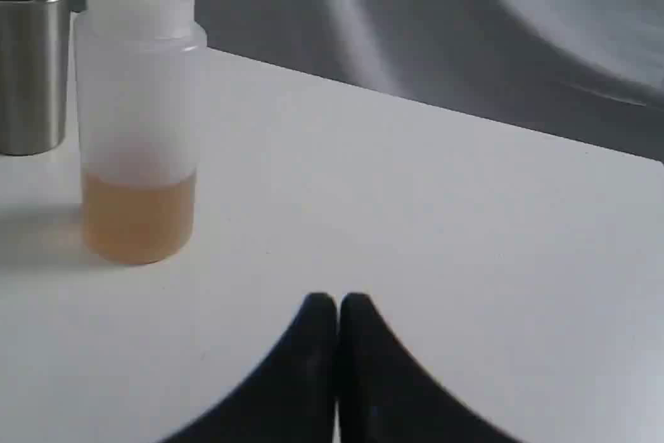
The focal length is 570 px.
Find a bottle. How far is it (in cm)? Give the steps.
Location: (138, 137)
Opposite edges: (78, 132), (197, 132)
Span in the image = 197 - 78 = 119 px
Real span ≈ 6.6 cm
Depth = focal length · real span / span in the image = 570 · 6.6 / 119 = 31.6 cm
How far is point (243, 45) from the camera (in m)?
1.30
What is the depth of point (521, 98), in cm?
131.7
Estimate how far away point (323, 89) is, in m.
0.68
